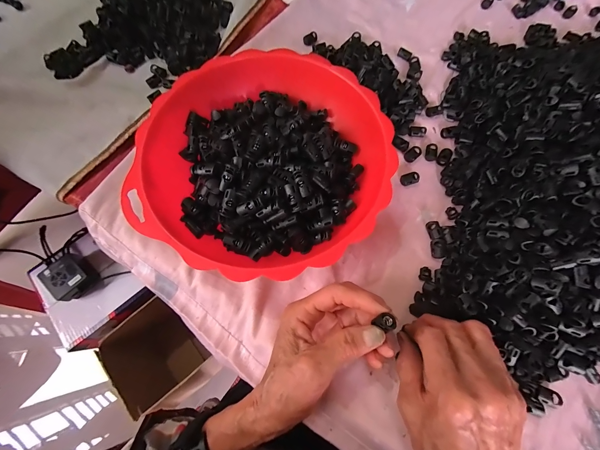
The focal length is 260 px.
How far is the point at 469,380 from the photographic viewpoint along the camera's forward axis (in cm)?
17.5

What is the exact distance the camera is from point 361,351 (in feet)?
0.642

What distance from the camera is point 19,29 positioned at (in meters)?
0.393

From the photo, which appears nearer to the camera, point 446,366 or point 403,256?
point 446,366

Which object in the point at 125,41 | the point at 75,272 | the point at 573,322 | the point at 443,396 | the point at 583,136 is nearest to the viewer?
the point at 443,396

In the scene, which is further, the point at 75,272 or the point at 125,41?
the point at 75,272

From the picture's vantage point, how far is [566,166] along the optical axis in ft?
0.840

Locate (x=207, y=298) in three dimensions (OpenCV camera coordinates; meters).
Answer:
(-0.099, 0.079, 0.283)

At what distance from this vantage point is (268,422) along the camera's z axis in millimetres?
201

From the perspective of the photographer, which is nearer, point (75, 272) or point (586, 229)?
point (586, 229)

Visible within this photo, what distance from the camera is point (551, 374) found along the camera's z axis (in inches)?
9.49

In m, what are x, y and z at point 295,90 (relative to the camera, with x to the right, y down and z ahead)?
(-0.005, -0.161, 0.318)

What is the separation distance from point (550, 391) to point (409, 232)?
18.5 centimetres

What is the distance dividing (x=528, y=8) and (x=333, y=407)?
2.015ft

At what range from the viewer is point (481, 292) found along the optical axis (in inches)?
9.97

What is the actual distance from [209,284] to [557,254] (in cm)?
33.0

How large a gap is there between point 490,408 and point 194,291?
0.268 m

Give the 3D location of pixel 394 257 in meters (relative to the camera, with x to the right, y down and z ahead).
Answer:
(0.103, 0.035, 0.287)

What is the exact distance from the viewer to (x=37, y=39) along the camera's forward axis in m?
0.383

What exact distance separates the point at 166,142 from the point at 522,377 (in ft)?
1.357

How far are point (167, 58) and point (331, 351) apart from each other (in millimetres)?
432

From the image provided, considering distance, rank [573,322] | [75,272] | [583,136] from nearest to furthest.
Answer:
[573,322] < [583,136] < [75,272]

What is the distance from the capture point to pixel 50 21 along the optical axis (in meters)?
0.393
